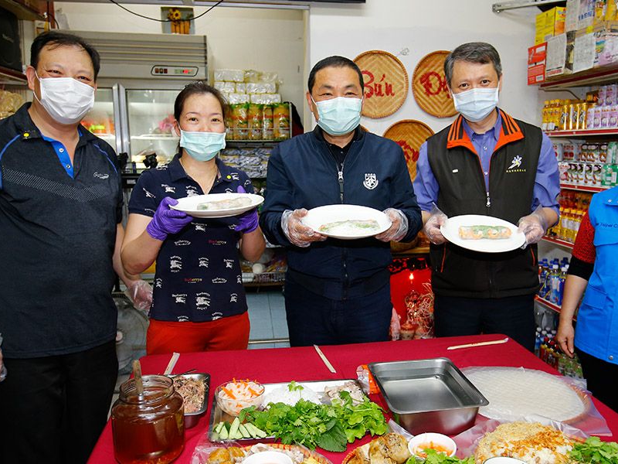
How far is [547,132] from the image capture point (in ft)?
14.0

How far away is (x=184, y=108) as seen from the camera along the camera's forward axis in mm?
2315

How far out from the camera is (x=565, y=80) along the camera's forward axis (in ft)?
13.7

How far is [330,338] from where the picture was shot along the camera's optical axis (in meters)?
2.43

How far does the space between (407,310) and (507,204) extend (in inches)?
76.6

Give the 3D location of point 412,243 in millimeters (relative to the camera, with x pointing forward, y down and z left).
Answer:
(4563, 103, -962)

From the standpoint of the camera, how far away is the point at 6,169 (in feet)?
6.51

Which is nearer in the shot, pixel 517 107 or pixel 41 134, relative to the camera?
pixel 41 134

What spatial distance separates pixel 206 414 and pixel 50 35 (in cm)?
170

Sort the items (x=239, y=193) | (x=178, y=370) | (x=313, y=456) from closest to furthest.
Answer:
(x=313, y=456) < (x=178, y=370) < (x=239, y=193)

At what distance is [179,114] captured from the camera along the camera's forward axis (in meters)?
2.34

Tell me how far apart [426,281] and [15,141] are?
330 cm

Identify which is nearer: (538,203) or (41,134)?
(41,134)

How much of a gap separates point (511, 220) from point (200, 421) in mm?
1781

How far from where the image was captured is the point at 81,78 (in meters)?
2.18

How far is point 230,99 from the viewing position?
653 centimetres

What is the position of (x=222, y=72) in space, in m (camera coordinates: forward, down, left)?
(6.67, -2.12, 1.15)

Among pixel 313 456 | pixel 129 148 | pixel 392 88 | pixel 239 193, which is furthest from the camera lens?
pixel 129 148

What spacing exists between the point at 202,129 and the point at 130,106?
4851mm

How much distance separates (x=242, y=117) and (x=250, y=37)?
186cm

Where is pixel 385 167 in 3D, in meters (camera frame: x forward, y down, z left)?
(2.42, -0.32, -0.37)

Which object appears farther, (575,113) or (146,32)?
(146,32)

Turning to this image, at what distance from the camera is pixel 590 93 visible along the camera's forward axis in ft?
13.4
